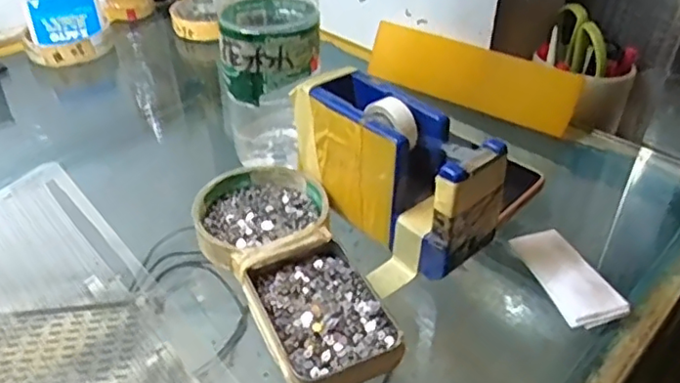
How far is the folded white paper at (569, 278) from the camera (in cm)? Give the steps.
Edge pixels: (520, 236), (607, 322)
True span ≈ 7.1 cm
Span in pixels = √((607 − 520)² + (322 − 236)²) = 122 px
Focal length ≈ 600 px
Distance from the camera = focal length × true span ÷ span in pixels = 600 × 7.1 ÷ 122 = 34.9 cm
